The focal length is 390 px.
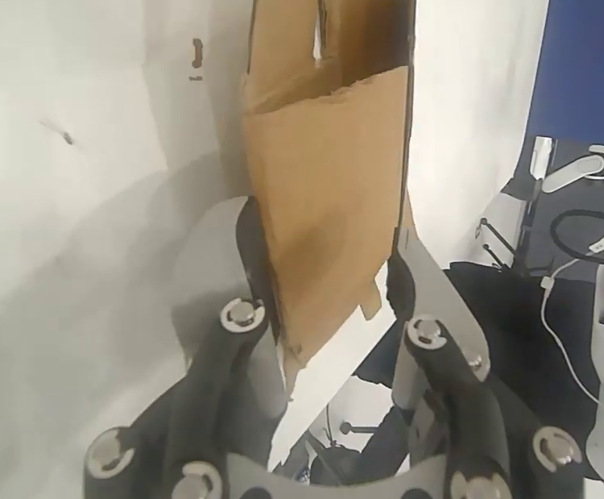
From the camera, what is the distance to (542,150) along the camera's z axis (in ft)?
9.168

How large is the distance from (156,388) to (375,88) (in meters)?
0.131

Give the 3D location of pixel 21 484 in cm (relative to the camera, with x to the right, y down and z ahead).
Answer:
(-7.7, 6.5, 10.9)

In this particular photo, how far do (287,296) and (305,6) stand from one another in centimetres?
9.8

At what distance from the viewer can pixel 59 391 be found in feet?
0.366

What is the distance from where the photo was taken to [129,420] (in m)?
0.133

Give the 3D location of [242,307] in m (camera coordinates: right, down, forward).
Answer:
(-0.014, 0.014, 0.095)

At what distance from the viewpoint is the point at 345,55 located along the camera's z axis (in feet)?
0.501

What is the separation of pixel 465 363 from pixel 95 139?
105mm

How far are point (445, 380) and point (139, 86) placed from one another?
0.105 meters

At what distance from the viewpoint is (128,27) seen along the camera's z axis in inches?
3.89

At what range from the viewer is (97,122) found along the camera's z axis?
0.328 feet

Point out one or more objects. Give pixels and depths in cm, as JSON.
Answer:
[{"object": "carton", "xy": [324, 178], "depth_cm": 13.2}]

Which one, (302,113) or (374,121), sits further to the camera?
(374,121)

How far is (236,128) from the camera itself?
133mm

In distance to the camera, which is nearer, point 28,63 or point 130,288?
point 28,63

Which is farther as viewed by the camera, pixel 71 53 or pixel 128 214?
pixel 128 214

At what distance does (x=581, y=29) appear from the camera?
0.503 meters
